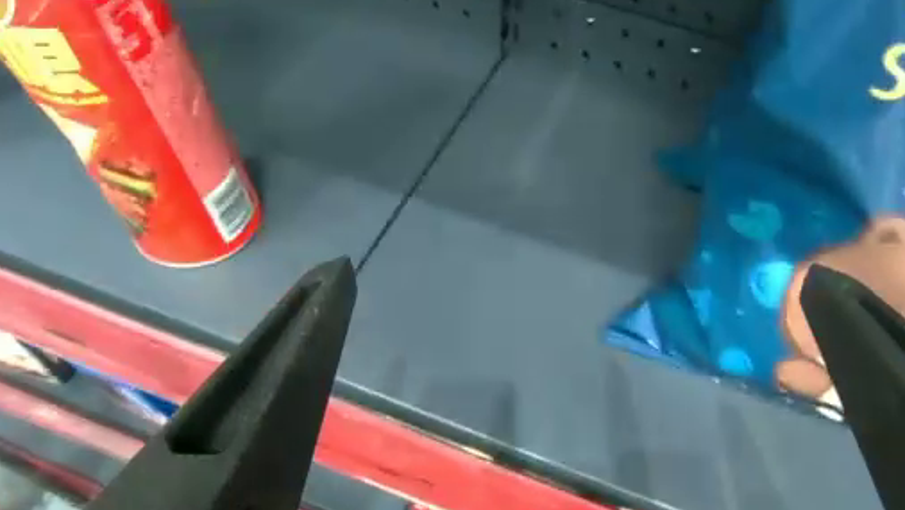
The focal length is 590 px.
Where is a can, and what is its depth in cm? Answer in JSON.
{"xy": [142, 127], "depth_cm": 25.2}
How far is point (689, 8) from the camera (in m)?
0.384
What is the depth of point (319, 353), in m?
0.101
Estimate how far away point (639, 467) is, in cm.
26.7
